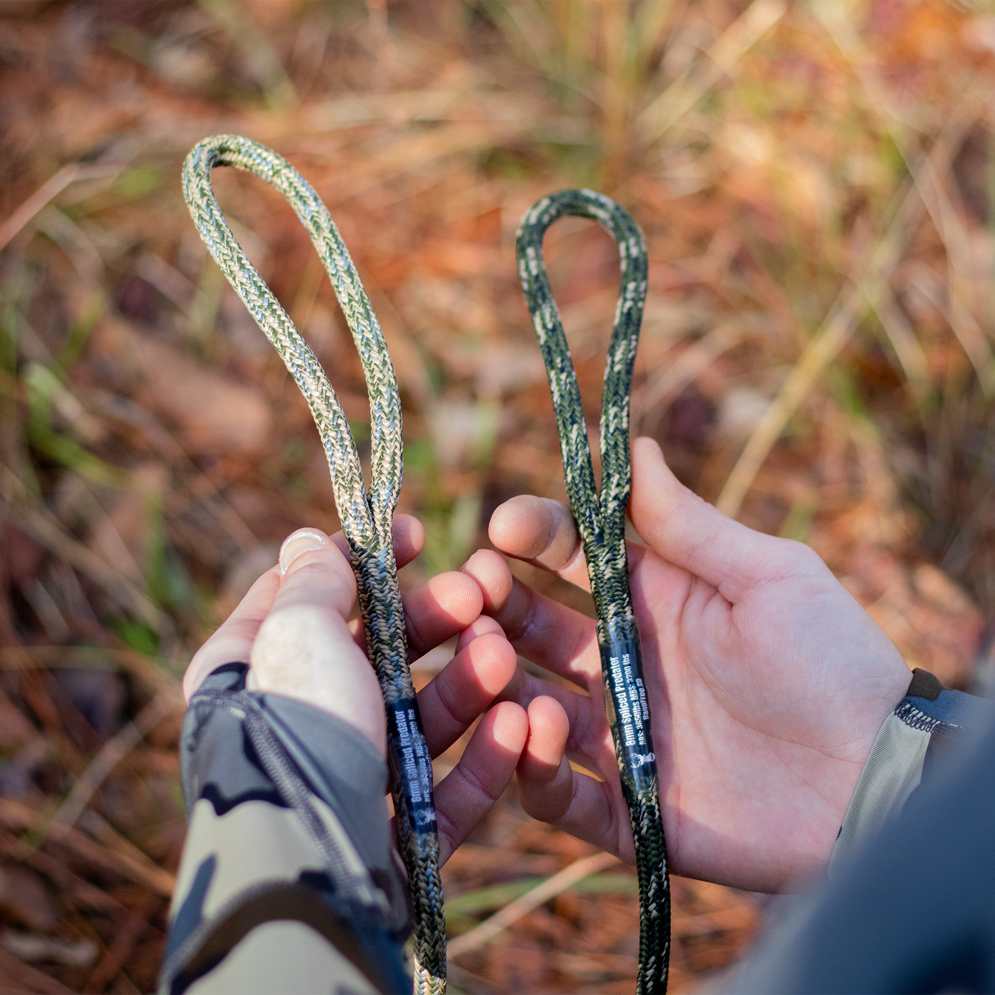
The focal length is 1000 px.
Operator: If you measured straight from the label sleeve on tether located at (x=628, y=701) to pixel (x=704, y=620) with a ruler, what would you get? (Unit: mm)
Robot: It comes to 38 mm.
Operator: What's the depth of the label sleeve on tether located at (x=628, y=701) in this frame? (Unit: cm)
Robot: The depth is 24.6 cm.
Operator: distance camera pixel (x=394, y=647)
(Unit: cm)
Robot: It's 23.3 cm away.
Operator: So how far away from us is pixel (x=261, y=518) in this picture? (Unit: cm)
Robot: Estimated at 35.9 cm.
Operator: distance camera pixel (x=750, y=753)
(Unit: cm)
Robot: It's roughly 26.2 cm from the lens.
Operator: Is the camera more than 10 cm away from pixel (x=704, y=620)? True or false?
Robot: True.
